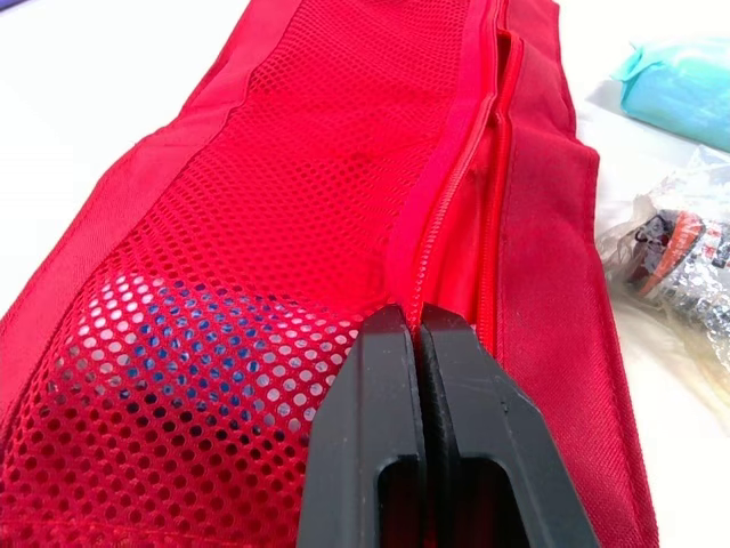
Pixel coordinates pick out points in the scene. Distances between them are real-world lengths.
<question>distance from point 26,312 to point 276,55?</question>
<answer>They're about 12.5 cm apart.</answer>
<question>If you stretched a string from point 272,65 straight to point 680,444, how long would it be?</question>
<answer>That's roughly 18.1 cm.</answer>
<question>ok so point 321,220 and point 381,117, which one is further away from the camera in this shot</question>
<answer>That's point 381,117.</answer>
